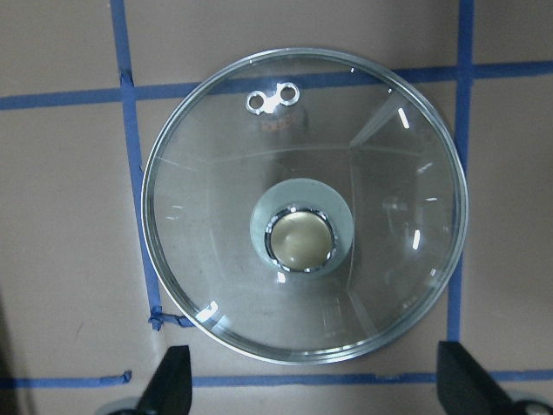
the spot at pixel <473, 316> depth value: 350 mm.
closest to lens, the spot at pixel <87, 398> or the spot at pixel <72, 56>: The spot at pixel <72, 56>.
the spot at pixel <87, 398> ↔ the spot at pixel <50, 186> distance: 213 mm.
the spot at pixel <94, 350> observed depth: 384 mm.
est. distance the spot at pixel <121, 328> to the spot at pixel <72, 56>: 240 mm.
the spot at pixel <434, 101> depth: 311 mm.
